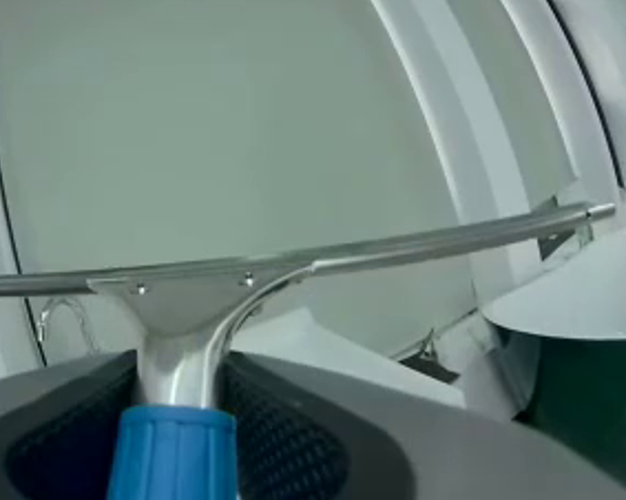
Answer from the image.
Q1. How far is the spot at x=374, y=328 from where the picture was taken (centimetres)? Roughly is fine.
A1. 125 cm

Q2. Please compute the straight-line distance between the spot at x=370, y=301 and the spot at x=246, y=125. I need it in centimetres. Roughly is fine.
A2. 74 cm

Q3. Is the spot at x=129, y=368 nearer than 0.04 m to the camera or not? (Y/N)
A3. N

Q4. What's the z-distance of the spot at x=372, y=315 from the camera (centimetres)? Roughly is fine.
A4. 125 cm

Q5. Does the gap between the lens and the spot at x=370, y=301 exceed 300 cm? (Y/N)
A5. N

